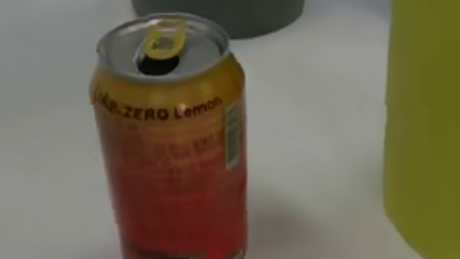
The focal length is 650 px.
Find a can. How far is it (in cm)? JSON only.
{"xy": [171, 117], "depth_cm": 25.2}
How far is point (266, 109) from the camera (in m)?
0.46
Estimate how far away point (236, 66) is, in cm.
26.9
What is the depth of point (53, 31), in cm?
56.0
